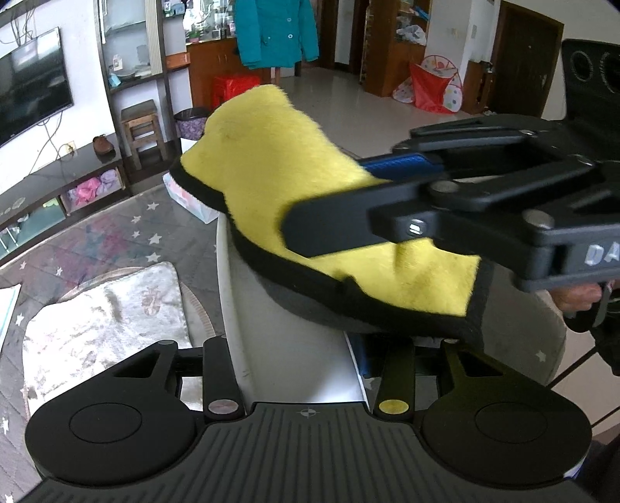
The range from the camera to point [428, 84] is 2946 millimeters.
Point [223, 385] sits 69 millimeters from the camera.
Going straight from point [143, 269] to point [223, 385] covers 372 millimeters.
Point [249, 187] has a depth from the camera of 92 millimeters.
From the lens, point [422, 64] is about 3119 millimeters away.
